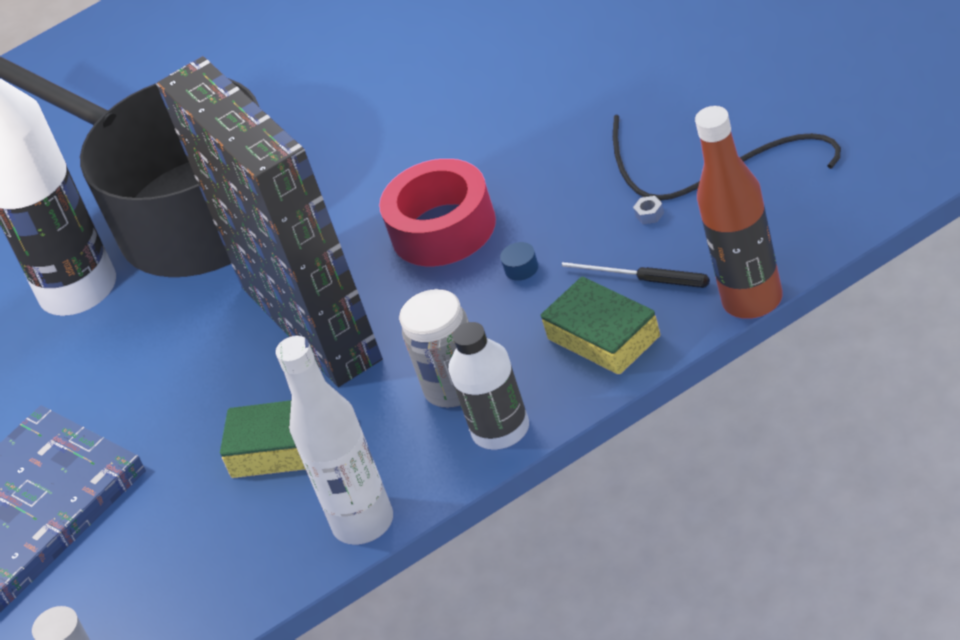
How far off is the jar located at (433,342) from whoever took this picture?
Answer:
About 235 cm.
Camera distance of the sponge located at (259,440)?
Answer:
About 239 cm.
Pixel (261,202) is how far from the camera?
Answer:
About 232 cm.
Less than 430 cm between the lens and the screwdriver located at (655,275)? Yes or no?
Answer:
Yes.
Can you estimate how far the sponge located at (259,440) is from the screwdriver located at (655,275)?
Answer:
About 42 cm.
